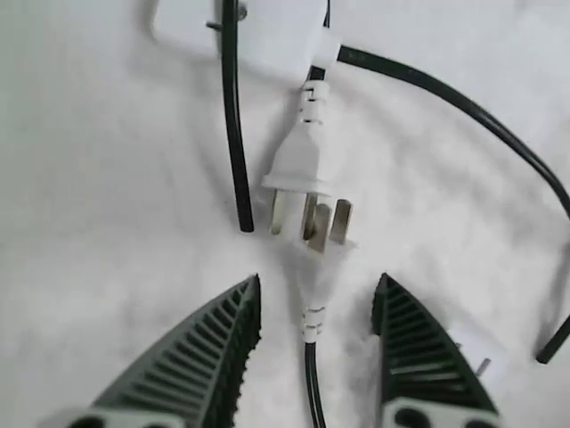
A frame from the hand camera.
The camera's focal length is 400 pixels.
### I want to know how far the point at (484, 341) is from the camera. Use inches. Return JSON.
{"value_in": 6.2}

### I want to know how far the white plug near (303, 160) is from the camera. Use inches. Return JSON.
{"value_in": 5.3}

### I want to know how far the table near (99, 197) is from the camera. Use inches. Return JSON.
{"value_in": 5.5}

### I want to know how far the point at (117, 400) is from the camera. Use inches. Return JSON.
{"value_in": 3.1}

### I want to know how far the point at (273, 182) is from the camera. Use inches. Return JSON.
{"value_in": 5.3}

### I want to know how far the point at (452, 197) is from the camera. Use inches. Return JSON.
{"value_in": 5.7}

